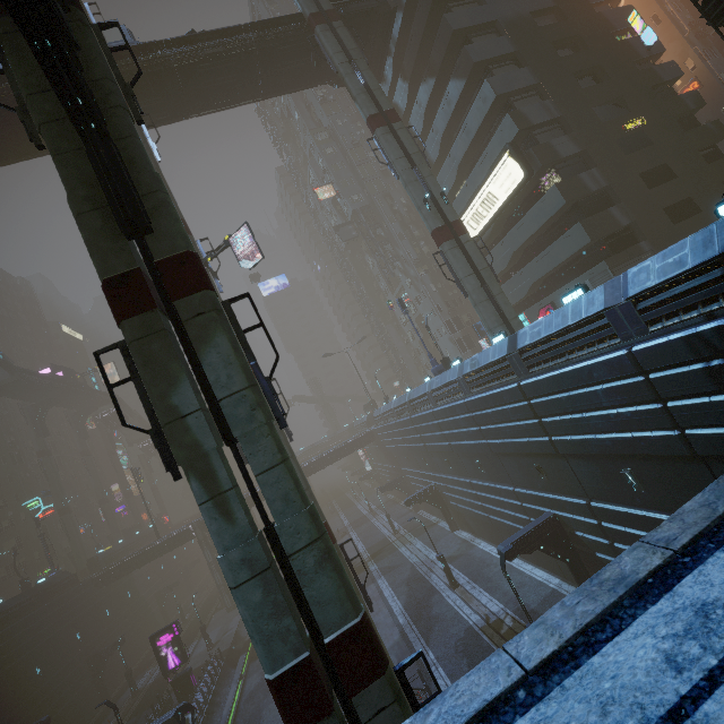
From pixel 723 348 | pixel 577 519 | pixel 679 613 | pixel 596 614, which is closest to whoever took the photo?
pixel 679 613

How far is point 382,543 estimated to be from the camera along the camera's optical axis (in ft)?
138

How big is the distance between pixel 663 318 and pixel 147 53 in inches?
1308

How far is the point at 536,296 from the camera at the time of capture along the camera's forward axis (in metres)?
31.2

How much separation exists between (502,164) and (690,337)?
21.2 m

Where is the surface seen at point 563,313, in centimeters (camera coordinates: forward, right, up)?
(1400, 781, 186)

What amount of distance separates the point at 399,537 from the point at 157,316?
40.1 meters

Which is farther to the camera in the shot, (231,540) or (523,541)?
(523,541)

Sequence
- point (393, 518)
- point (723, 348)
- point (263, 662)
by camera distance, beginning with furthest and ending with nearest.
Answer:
point (393, 518), point (723, 348), point (263, 662)

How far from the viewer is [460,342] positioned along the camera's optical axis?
50500mm

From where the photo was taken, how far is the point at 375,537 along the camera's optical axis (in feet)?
149

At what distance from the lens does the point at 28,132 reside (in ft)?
29.8

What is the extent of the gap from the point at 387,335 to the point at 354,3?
150 feet

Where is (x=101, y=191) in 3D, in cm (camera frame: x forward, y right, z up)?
(866, -624, 407)

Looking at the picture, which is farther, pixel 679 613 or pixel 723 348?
pixel 723 348

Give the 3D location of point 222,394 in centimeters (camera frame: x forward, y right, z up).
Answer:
(801, -309, -71)

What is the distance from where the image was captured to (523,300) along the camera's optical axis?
1293 inches

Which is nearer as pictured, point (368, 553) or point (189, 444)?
point (189, 444)

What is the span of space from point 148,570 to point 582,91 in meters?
78.7

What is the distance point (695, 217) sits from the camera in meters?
25.2

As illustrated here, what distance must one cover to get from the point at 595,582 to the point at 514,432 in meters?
18.1

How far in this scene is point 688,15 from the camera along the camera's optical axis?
3625cm

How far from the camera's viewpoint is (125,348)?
8.20 m
